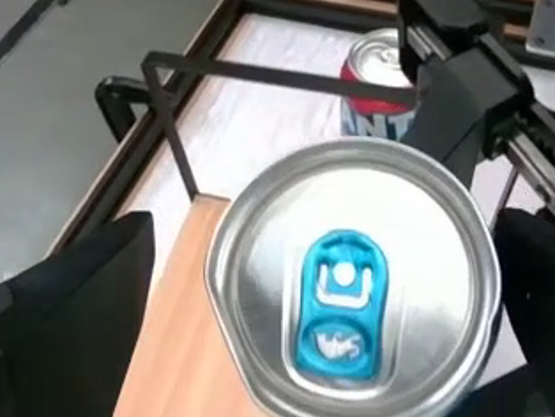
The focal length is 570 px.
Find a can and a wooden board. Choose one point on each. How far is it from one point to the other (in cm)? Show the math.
Can: pixel (354, 278), depth ≈ 9.8 cm
Wooden board: pixel (184, 409), depth ≈ 32.4 cm
Difference across the image ≈ 14.4 cm
Depth difference = 32.4 − 9.8 = 22.6 cm
Straight-line distance = √(difference across the image² + depth difference²) = √(14.4² + 22.6²) = 26.8 cm
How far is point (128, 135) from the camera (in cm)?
50.0
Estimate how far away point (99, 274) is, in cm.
8.1
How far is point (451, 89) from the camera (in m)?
0.171
